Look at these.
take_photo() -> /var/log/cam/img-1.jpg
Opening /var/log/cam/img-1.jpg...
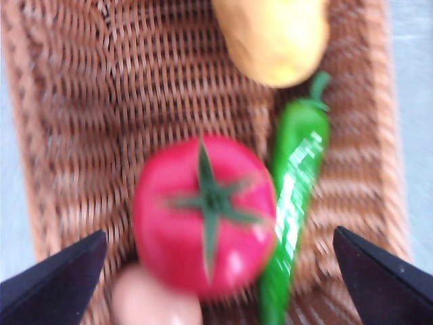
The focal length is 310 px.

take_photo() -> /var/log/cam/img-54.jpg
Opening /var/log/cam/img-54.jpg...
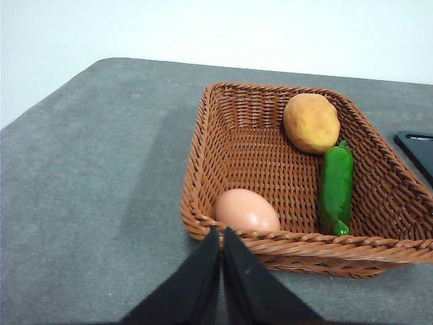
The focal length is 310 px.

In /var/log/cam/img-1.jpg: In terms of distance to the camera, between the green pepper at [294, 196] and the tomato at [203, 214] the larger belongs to the green pepper.
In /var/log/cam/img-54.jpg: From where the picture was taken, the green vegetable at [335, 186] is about 29.1 cm away.
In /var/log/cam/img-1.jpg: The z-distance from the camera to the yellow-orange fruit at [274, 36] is 16.7 cm.
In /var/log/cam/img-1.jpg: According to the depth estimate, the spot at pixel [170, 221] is 14.5 cm from the camera.
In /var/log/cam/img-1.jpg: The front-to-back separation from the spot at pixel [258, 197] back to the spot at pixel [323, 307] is 6.1 cm.
